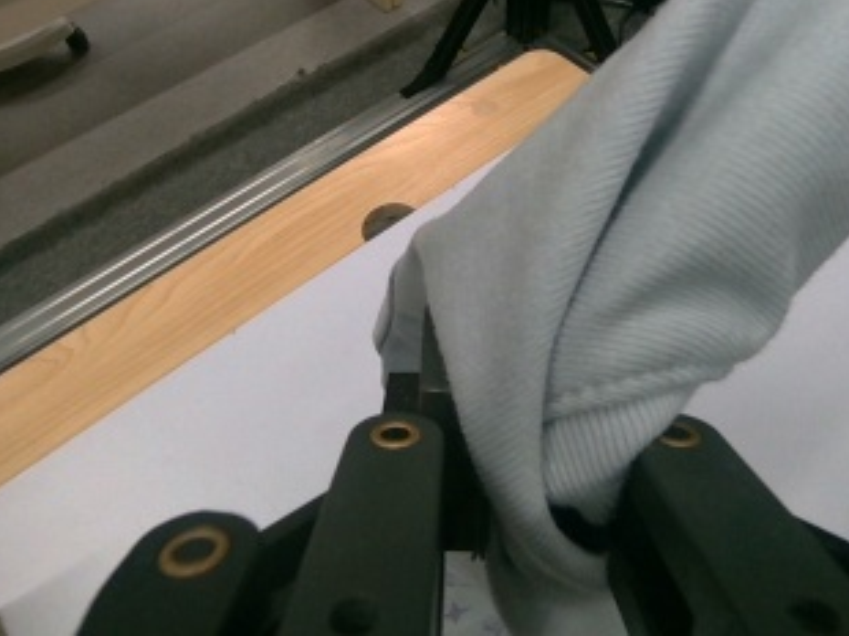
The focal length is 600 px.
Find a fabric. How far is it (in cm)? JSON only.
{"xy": [614, 267], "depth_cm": 6.8}
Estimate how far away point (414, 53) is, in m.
1.518
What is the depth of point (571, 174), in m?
0.068
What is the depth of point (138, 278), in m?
1.189
